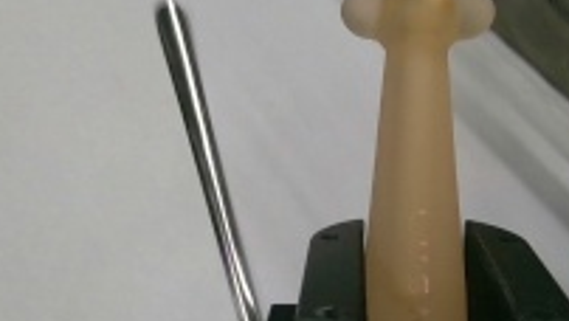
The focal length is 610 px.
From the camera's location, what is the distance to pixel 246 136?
0.665 feet

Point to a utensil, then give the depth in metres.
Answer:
(418, 240), 0.091 metres

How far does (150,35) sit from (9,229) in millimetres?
83

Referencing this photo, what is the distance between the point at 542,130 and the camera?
18.3 cm

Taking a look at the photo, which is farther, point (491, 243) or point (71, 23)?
point (71, 23)

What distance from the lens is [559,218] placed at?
0.550ft

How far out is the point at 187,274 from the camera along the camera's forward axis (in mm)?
181

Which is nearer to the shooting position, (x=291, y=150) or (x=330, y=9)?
(x=291, y=150)

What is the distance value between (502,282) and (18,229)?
0.548 feet

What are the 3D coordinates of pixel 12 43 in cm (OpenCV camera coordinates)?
(-10.0, -4.2, 24.5)

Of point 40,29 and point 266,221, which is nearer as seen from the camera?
point 266,221

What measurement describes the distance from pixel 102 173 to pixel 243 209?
5.0 centimetres

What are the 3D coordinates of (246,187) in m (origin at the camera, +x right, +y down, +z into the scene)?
(-0.011, 0.009, 0.193)

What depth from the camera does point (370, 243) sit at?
96 millimetres

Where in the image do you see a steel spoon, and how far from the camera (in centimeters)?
(207, 170), 19.9 centimeters

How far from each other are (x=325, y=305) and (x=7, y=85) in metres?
0.194

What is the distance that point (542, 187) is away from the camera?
173 millimetres

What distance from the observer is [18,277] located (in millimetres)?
192

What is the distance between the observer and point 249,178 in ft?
0.637
